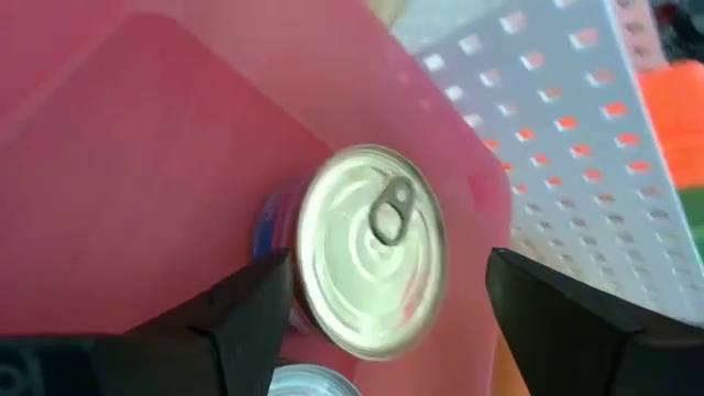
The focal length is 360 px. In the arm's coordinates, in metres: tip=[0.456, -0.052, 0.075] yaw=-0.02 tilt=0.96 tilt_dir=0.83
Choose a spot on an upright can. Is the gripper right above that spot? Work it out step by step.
Upright can: at (369, 264)
Where the gripper would land: (342, 265)
Error right in the picture ≈ 0.011 m
Error up in the picture ≈ 0.001 m
Picture right, in the arm's axes = (cos(yaw), sin(yaw)) = (cos(-0.02), sin(-0.02)) = (1.000, -0.020)
Picture up, in the arm's axes = (-sin(yaw), cos(yaw)) = (0.020, 1.000)
Move = error right × picture right + error up × picture up = 0.011 × (1.000, -0.020) + 0.001 × (0.020, 1.000) = (0.011, 0.001) m
New position = tip + move = (0.456, -0.052) + (0.011, 0.001) = (0.467, -0.051) m
Length of the move = √(0.011² + 0.001²) = 0.011 m
Lined up (within 0.02 m)? 0.011 < 0.02, so yes
